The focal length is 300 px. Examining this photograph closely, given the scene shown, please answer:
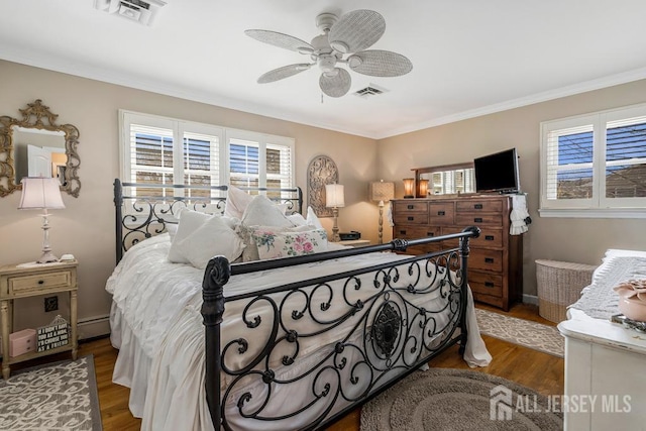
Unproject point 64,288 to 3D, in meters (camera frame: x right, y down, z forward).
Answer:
(-2.07, 0.58, 2.36)

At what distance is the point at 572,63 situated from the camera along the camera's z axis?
2.76m

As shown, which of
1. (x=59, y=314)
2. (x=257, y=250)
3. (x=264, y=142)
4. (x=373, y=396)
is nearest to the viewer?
(x=373, y=396)

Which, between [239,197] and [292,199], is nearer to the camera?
[239,197]

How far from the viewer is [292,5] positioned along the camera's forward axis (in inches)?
76.0

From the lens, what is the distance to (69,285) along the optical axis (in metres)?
2.38

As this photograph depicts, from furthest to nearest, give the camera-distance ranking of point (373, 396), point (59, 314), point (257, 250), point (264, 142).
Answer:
point (264, 142), point (59, 314), point (257, 250), point (373, 396)

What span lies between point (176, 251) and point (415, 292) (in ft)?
5.54

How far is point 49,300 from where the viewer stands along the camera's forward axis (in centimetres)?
263

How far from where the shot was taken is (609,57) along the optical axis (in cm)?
266

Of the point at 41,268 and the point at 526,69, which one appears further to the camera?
the point at 526,69

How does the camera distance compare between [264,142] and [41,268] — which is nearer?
[41,268]

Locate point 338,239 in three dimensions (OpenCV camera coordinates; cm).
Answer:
(24, 37, 448)

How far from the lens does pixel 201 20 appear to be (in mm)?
2094

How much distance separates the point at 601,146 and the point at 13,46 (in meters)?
5.61

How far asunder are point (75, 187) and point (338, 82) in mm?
2563

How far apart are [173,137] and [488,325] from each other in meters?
3.87

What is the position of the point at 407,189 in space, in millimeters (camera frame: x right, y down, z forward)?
(1366, -425, 4801)

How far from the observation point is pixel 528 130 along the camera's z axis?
145 inches

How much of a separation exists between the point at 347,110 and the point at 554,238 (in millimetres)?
3027

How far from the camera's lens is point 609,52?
8.48 ft

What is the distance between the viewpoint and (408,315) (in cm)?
193

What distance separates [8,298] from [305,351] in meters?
2.38
